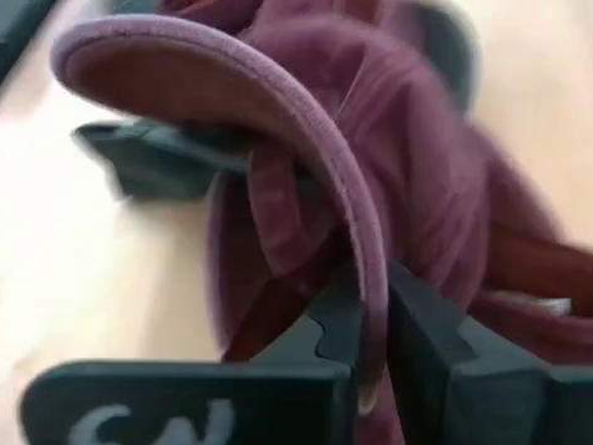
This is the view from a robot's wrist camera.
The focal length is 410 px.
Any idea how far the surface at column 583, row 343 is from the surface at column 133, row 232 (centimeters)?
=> Roughly 24.5 centimeters.
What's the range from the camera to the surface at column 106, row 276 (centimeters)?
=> About 25.2 centimeters from the camera.
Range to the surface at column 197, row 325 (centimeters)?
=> Estimated at 22.5 centimeters.
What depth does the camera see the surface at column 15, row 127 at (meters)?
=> 0.341 meters, roughly.
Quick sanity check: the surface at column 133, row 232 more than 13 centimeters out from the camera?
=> Yes.
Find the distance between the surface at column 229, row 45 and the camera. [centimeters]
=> Roughly 9.6 centimeters.
